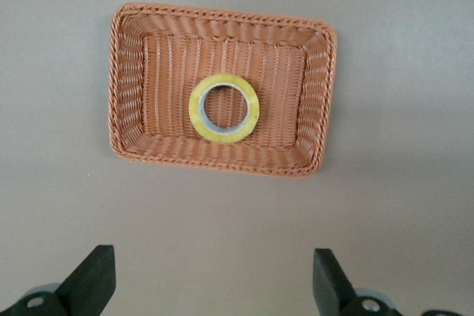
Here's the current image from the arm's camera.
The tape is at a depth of 21.4 in.
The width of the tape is 4.4 in.
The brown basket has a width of 9.6 in.
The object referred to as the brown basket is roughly 13.5 in long.
